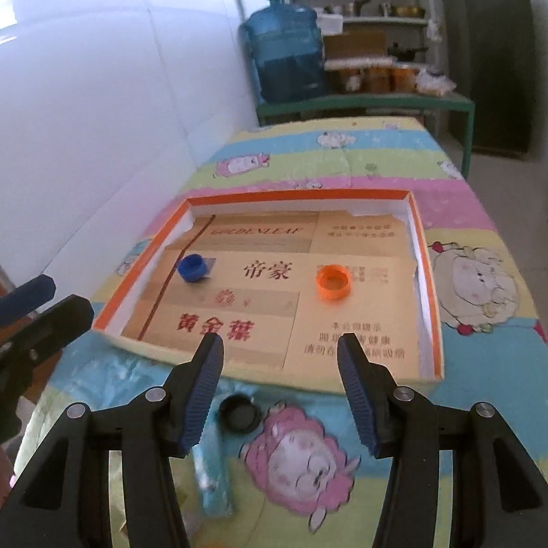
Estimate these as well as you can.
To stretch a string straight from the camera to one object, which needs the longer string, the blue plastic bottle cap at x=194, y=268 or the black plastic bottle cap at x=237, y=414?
the blue plastic bottle cap
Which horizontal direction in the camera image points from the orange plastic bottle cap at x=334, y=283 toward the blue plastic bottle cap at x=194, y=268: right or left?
left
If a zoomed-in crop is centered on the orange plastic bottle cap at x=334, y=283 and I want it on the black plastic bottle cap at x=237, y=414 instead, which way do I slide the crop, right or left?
left
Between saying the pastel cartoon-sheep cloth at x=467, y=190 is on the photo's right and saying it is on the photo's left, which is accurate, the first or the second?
the first
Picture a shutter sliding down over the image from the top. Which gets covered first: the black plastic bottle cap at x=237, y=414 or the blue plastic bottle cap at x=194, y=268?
the blue plastic bottle cap
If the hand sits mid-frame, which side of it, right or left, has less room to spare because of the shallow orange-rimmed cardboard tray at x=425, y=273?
right
